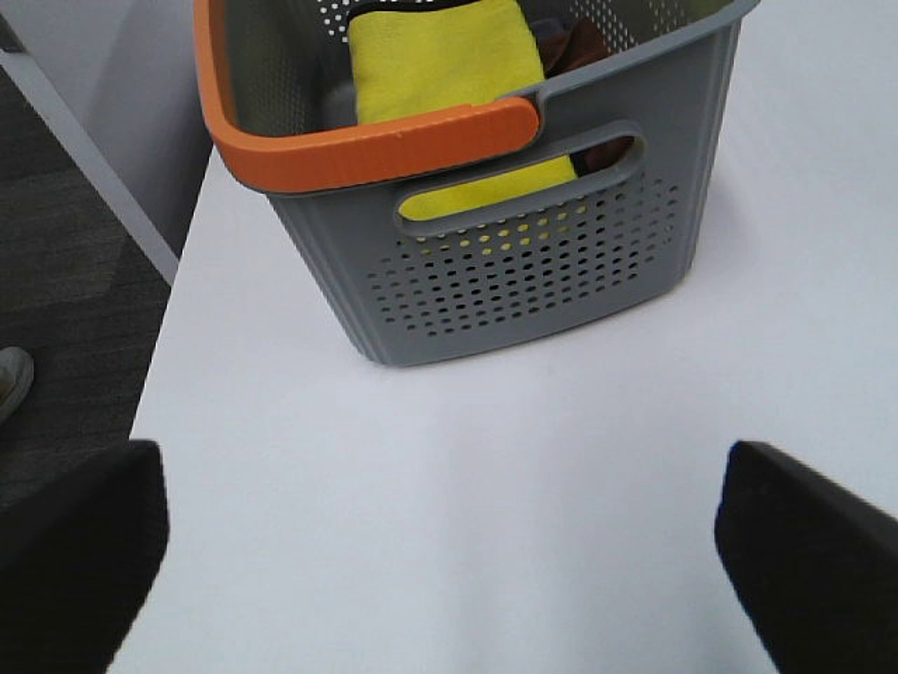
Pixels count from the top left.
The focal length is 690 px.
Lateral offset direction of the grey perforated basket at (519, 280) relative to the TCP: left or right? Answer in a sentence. Measured against the claw, the grey perforated basket at (519, 280) lies right.
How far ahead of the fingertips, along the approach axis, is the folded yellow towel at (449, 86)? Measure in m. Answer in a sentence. Only counting the approach direction, the folded yellow towel at (449, 86) is forward of the fingertip plane by 0.416 m.
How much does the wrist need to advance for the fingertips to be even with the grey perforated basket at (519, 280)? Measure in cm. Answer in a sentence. Ignoring sideways offset, the grey perforated basket at (519, 280) is ahead of the fingertips along the gripper's pointing direction by 26.0 cm.
